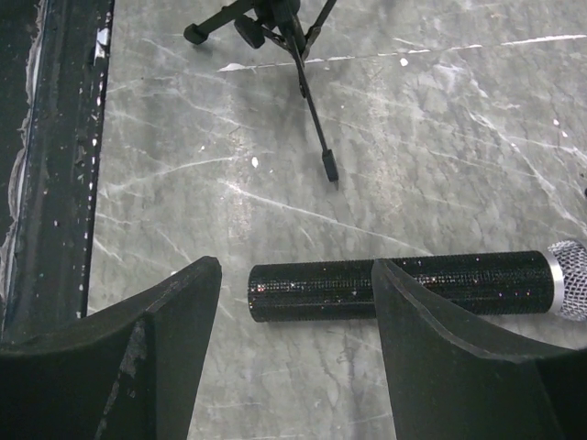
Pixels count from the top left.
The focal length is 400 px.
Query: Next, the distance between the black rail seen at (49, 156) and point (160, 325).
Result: 31.6 centimetres.
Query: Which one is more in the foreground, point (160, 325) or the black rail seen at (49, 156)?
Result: Point (160, 325).
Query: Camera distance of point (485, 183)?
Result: 28.3 centimetres.
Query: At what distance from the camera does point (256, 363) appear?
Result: 28.4 centimetres.
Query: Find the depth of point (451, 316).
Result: 8.8 centimetres.
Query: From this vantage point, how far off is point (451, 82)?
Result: 30.2 centimetres.
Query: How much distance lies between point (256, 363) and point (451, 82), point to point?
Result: 25.7 centimetres.
